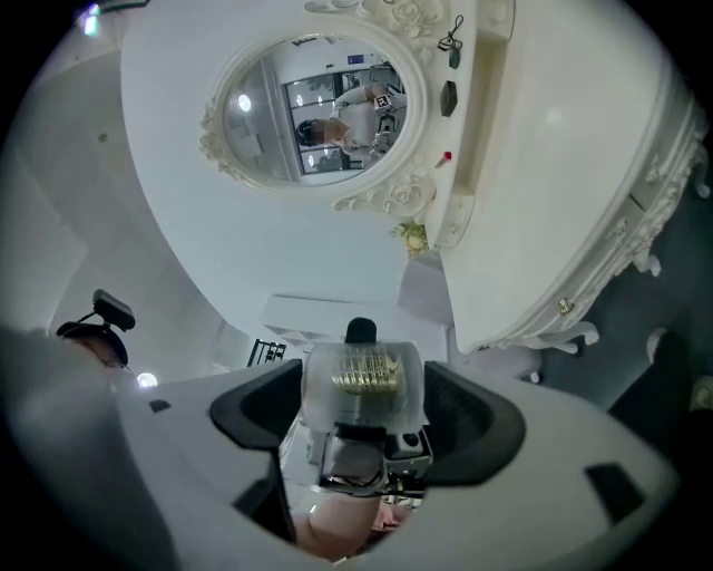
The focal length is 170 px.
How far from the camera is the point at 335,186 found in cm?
48.3

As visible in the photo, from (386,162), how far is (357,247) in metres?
0.386

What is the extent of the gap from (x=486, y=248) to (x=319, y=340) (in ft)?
4.327

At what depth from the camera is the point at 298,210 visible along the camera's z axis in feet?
1.991

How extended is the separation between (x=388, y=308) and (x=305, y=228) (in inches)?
29.22

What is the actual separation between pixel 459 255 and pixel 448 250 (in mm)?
90

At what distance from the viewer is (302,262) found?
0.883m

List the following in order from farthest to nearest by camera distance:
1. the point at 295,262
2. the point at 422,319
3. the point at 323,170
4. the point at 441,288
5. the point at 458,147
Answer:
the point at 422,319, the point at 295,262, the point at 441,288, the point at 323,170, the point at 458,147

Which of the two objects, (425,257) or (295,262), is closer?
(425,257)

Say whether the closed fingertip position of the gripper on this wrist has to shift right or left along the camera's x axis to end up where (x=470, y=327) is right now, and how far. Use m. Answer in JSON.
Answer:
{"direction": "right", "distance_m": 0.287}

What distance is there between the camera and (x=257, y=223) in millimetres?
688

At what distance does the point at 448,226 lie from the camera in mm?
413

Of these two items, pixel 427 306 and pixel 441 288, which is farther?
pixel 427 306

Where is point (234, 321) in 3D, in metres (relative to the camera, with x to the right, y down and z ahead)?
(-2.106, 0.662, 2.412)

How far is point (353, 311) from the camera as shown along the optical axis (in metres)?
1.146

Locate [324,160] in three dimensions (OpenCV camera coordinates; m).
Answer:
(-0.109, -0.378, 0.449)

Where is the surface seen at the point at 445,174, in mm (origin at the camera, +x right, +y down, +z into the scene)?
(205, -260, 340)

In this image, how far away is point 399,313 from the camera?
1.103m

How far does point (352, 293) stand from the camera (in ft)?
3.555

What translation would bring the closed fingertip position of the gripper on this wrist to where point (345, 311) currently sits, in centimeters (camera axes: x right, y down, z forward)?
(-9.0, 15.1, 104.5)

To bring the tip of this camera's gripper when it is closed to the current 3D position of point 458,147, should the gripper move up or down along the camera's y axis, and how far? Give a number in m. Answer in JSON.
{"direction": "up", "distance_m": 0.328}

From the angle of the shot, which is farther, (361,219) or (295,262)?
(295,262)

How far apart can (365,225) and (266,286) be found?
3.075 ft

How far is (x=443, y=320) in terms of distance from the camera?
0.963m

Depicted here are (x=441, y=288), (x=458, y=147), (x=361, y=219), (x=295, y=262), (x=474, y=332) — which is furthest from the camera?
(x=295, y=262)

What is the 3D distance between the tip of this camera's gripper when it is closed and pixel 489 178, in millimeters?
440

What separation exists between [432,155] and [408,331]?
0.947 m
